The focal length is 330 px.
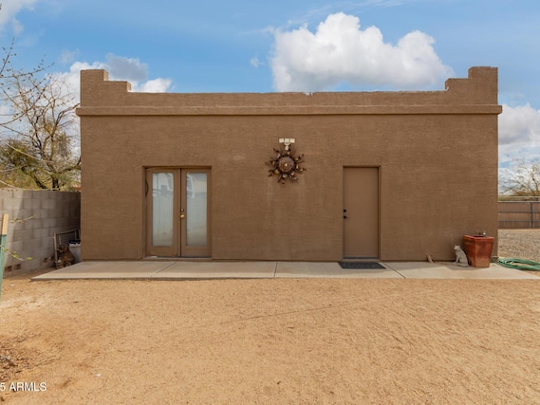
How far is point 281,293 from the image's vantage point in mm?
5263

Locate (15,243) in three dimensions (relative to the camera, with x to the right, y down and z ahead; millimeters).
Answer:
(-5337, 857, 7072)

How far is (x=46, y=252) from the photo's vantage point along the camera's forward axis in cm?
780

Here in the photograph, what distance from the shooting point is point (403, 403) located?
2.44 m

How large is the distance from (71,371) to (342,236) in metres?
5.62

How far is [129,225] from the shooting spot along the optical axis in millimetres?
7632

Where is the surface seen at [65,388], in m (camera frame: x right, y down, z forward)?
(-1.68, 1.52, 2.74)

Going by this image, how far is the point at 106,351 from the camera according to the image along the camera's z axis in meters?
3.39

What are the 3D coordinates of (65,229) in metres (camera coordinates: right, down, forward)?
(-5.15, 0.67, 8.43)

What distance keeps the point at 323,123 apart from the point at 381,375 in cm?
565

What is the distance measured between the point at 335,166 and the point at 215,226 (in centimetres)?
305

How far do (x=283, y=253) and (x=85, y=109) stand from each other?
559cm

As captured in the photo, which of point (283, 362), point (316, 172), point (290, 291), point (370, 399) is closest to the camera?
point (370, 399)

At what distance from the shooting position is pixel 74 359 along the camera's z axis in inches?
127

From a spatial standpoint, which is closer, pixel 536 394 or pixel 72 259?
pixel 536 394

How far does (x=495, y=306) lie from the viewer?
4.51 meters

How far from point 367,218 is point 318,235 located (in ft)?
4.12

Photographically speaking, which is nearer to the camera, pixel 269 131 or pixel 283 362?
pixel 283 362

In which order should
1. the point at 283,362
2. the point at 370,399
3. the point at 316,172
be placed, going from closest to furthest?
the point at 370,399
the point at 283,362
the point at 316,172

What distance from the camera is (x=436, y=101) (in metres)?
7.25

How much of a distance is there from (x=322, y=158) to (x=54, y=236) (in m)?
6.62

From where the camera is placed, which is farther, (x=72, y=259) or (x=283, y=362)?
(x=72, y=259)

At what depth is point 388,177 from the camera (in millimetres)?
7288
